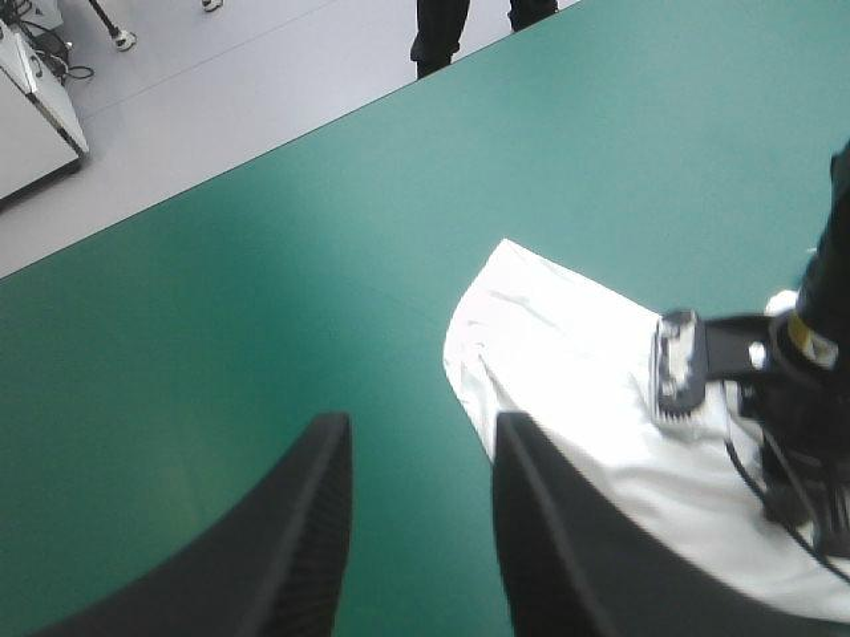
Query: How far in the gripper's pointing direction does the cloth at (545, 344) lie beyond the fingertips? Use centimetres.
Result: 37.5 cm
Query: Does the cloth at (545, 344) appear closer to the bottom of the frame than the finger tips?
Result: no
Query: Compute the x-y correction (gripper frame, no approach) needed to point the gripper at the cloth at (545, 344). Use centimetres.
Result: 10.3 cm to the right, 15.9 cm down
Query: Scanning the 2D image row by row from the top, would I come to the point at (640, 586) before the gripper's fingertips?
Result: no
